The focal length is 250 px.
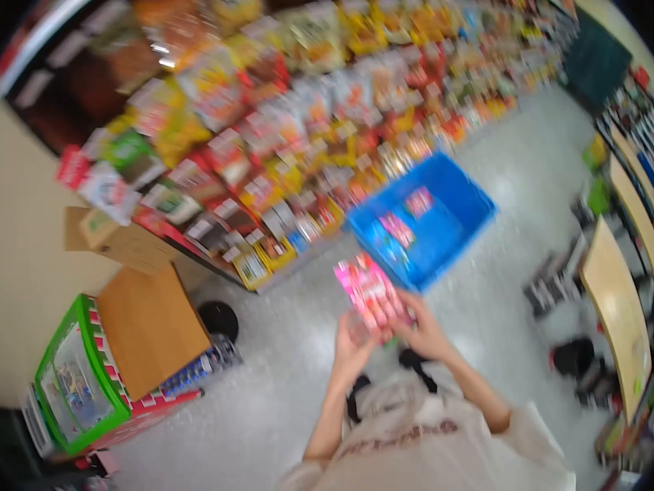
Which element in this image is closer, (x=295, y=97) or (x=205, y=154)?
(x=205, y=154)

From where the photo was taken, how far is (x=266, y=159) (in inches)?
34.62

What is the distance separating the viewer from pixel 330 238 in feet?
4.938

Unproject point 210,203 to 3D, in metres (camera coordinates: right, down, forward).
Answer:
(-0.433, -0.161, 0.858)

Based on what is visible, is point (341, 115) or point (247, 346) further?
point (247, 346)

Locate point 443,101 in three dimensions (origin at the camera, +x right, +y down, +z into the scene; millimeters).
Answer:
(724, -907, 1257)

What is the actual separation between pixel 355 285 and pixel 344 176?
2.853ft

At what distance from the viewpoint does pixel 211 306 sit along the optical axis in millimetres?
1457

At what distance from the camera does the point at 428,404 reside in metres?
0.345

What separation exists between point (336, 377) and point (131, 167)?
79.2 cm

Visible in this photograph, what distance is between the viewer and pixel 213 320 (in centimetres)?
143.1

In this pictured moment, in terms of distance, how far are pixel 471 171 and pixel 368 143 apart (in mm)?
980

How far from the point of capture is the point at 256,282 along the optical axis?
54.78 inches

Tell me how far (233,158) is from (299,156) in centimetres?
33.7

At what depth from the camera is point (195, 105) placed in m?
0.529

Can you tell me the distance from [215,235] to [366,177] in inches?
36.91

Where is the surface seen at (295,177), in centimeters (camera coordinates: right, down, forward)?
(-14.0, -30.1, 108.0)

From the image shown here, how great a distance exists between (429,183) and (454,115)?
2.520 ft

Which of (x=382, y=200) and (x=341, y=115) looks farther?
(x=382, y=200)

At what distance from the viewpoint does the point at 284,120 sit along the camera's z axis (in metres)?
0.787

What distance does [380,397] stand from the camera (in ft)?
1.585

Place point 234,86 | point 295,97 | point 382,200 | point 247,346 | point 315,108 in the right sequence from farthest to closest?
point 247,346, point 382,200, point 315,108, point 295,97, point 234,86

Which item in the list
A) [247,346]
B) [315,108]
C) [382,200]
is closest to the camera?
[315,108]
